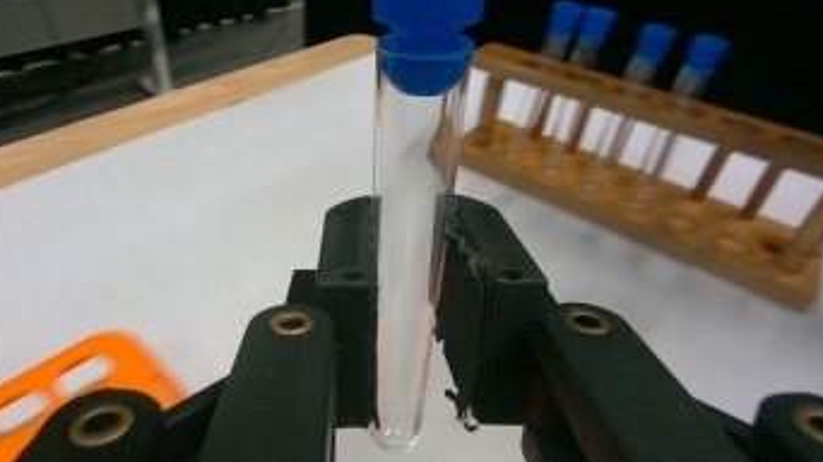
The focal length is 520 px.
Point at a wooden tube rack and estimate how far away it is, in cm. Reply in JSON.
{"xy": [761, 253], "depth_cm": 31.6}
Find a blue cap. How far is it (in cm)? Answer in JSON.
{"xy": [708, 49], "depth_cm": 27.3}
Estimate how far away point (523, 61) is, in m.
0.347
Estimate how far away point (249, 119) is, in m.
0.442
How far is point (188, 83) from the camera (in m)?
1.910
